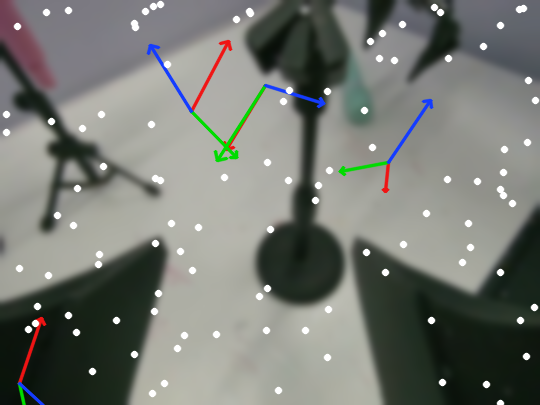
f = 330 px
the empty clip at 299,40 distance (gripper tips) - 100mm
